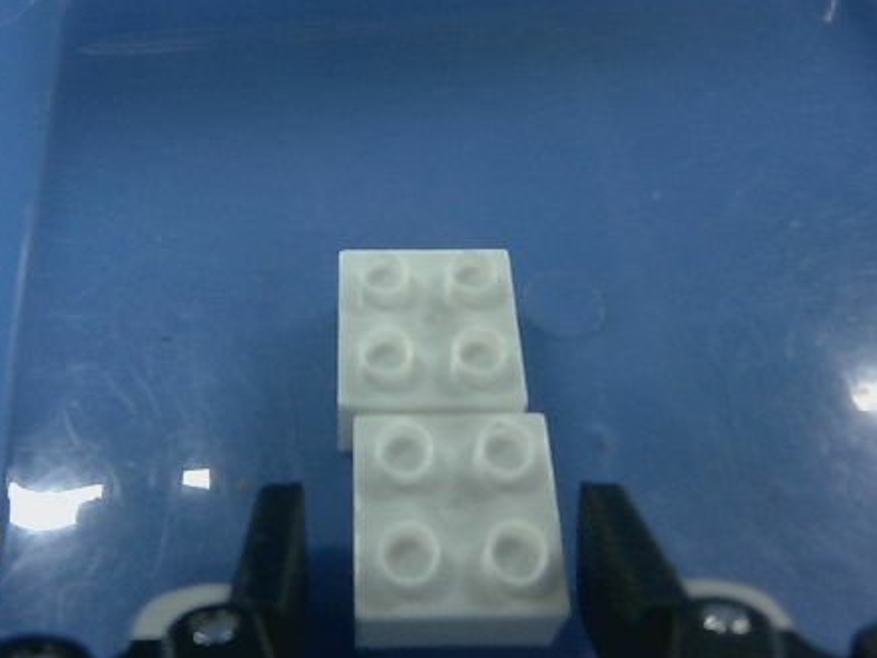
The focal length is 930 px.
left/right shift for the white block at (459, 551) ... 0.1 centimetres right.
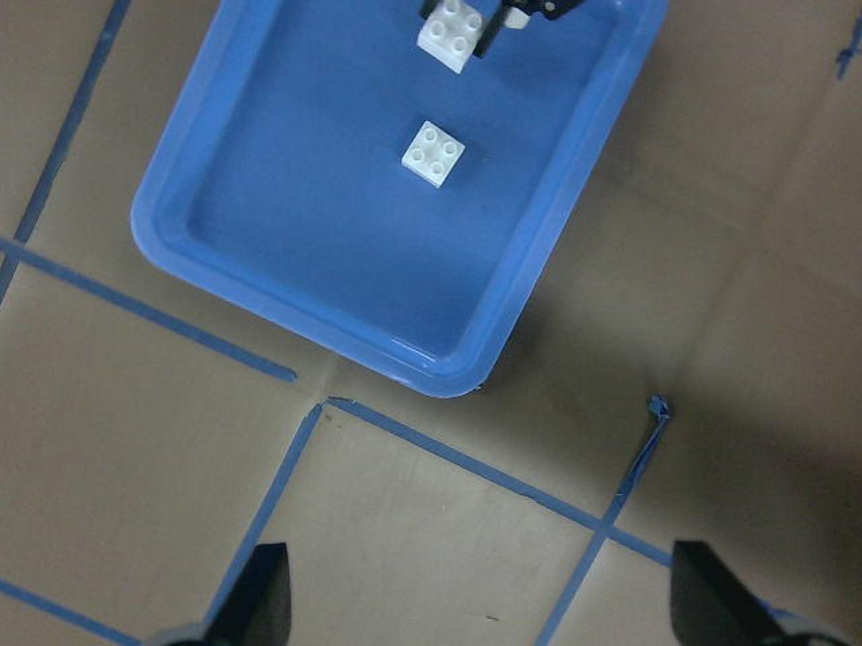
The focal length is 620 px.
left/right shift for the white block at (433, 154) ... 1.6 centimetres left.
